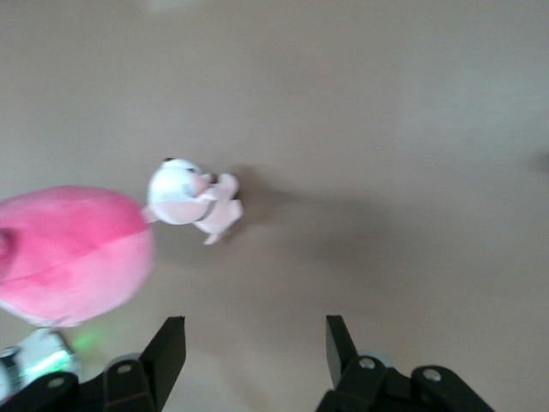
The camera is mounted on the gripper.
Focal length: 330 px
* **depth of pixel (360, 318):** 62 cm
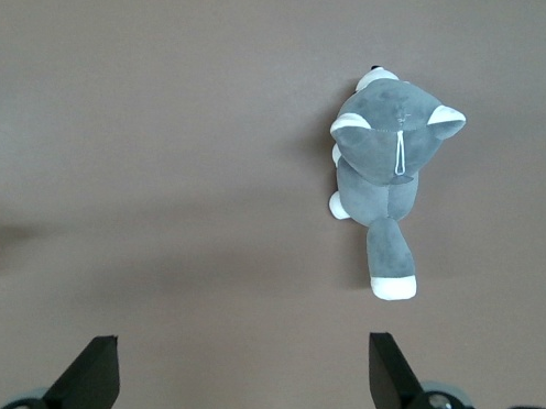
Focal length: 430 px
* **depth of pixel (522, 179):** 60 cm
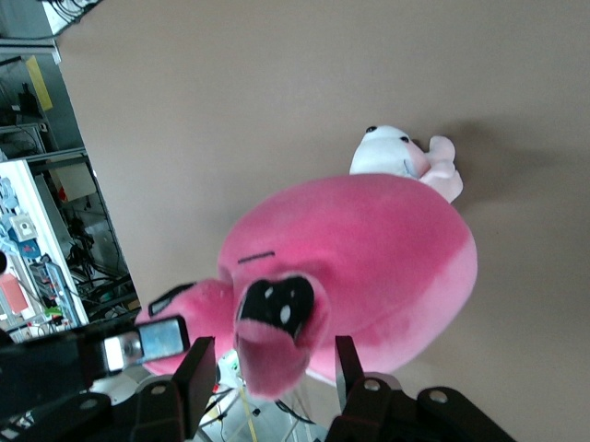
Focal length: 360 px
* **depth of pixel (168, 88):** 90 cm
